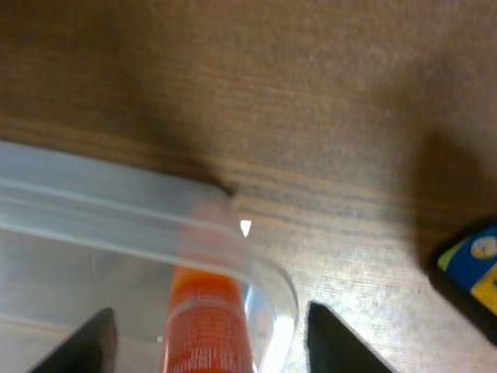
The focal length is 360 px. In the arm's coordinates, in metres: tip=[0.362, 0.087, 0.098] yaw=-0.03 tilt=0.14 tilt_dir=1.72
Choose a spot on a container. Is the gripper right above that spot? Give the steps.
Container: at (14, 237)
Spot straight below the gripper: (203, 206)
Gap right in the image ≈ -0.111 m
Gap up in the image ≈ -0.022 m
Image right, in the arm's axes = (cos(yaw), sin(yaw)) = (cos(-0.03), sin(-0.03)) = (1.000, -0.030)
Image up, in the arm's axes = (-sin(yaw), cos(yaw)) = (0.030, 1.000)
Move = gap right × image right + gap up × image up = -0.111 × (1.000, -0.030) + (-0.022) × (0.030, 1.000) = (-0.112, -0.019) m
Target = tip + move = (0.362, 0.087) + (-0.112, -0.019) = (0.250, 0.068) m
Length of the move = √((-0.112)² + (-0.019)²) = 0.114 m
Lined up (within 0.02 m)? 0.114 ≥ 0.02, so no
